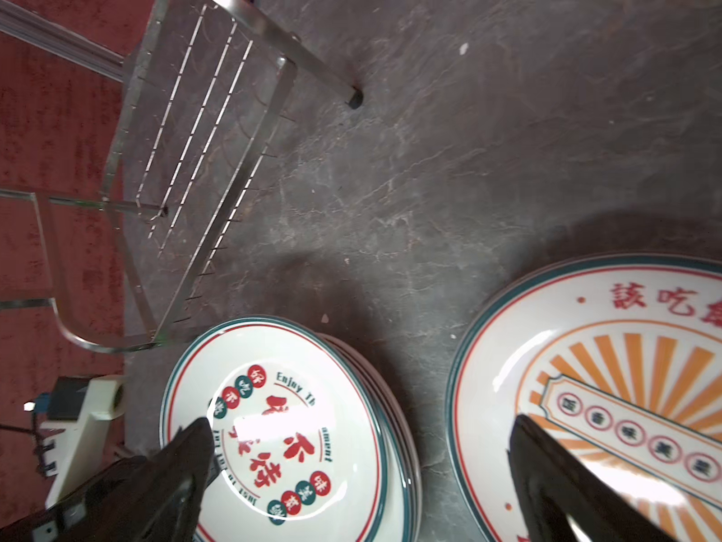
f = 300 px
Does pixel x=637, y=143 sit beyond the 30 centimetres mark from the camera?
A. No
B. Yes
A. No
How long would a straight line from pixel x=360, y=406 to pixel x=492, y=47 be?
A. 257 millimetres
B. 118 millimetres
A. 257 millimetres
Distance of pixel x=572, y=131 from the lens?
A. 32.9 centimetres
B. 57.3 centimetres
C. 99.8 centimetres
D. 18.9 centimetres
D. 18.9 centimetres
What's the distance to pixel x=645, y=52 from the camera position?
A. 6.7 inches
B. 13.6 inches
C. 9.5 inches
A. 6.7 inches
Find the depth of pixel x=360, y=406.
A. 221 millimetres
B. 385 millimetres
A. 221 millimetres
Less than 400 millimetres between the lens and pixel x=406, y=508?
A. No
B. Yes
B. Yes
